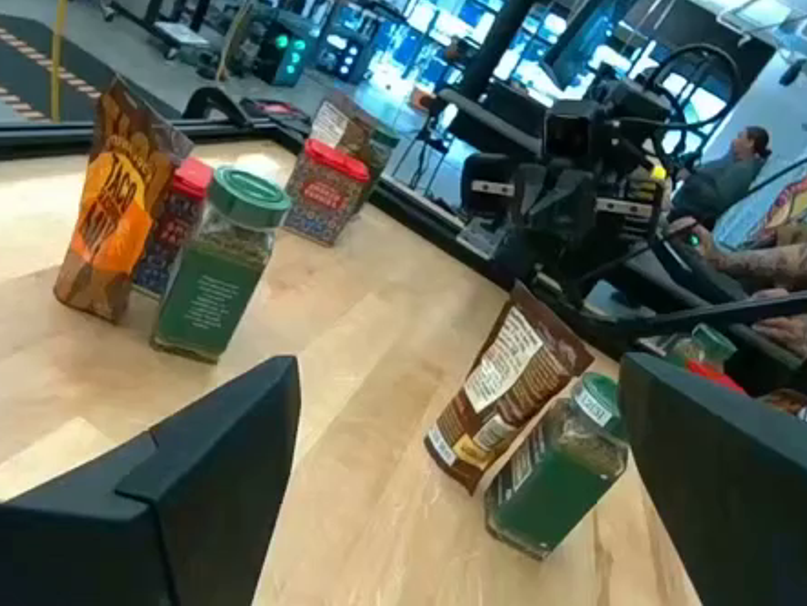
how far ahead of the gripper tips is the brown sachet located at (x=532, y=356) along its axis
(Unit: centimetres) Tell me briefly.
Still 21.2 cm.
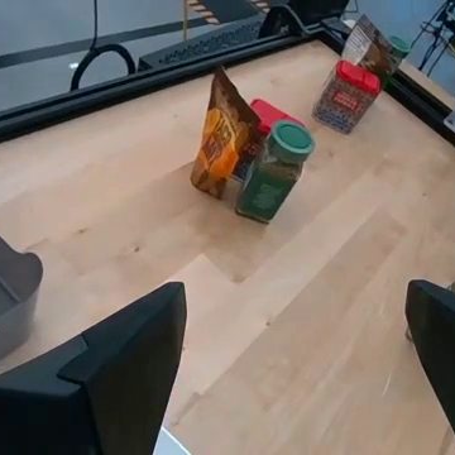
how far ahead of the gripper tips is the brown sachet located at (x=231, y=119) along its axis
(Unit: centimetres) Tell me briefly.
Still 29.4 cm.
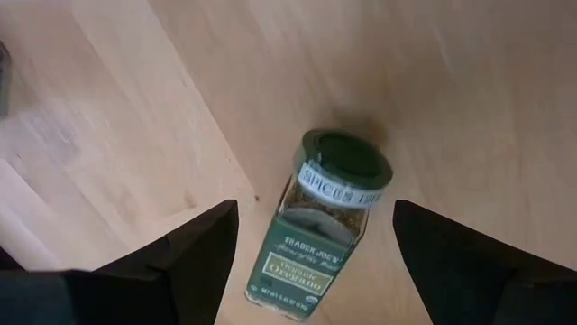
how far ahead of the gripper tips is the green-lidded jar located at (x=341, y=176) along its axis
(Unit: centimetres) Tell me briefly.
Still 1.1 cm.
